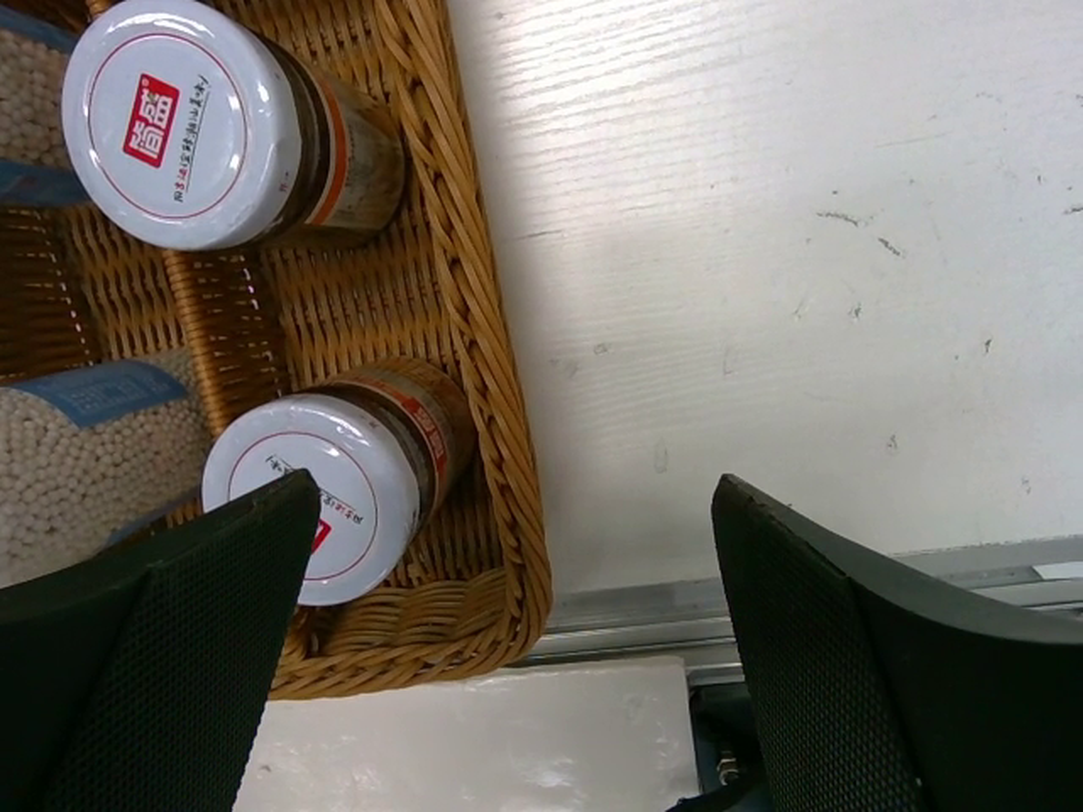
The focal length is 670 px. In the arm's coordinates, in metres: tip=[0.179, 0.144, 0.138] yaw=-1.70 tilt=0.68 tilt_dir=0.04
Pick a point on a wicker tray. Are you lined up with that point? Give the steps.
Wicker tray: pixel (273, 320)
Spot straight below the gripper: (569, 388)
Error right in the image ≈ -0.121 m
Error up in the image ≈ 0.027 m
Image right, in the arm's axes = (cos(yaw), sin(yaw)) = (cos(-1.70), sin(-1.70)) = (-0.129, -0.992)
Image up, in the arm's axes = (-sin(yaw), cos(yaw)) = (0.992, -0.129)
Move = error right · image right + error up · image up = -0.121 · (-0.129, -0.992) + 0.027 · (0.992, -0.129) = (0.042, 0.117) m
New position = tip + move = (0.179, 0.144) + (0.042, 0.117) = (0.221, 0.261) m
Length of the move = √(0.042² + 0.117²) = 0.124 m
Lined up (within 0.02 m)? 0.124 ≥ 0.02, so no
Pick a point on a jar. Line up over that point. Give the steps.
Jar: pixel (208, 142)
Spot straight below the gripper: (569, 388)
Error right in the image ≈ -0.082 m
Error up in the image ≈ 0.079 m
Image right, in the arm's axes = (cos(yaw), sin(yaw)) = (cos(-1.70), sin(-1.70)) = (-0.129, -0.992)
Image up, in the arm's axes = (-sin(yaw), cos(yaw)) = (0.992, -0.129)
Move = error right · image right + error up · image up = -0.082 · (-0.129, -0.992) + 0.079 · (0.992, -0.129) = (0.089, 0.071) m
New position = tip + move = (0.179, 0.144) + (0.089, 0.071) = (0.268, 0.215) m
Length of the move = √(0.089² + 0.071²) = 0.114 m
Lined up to begin with (within 0.02 m)? 0.114 ≥ 0.02, so no
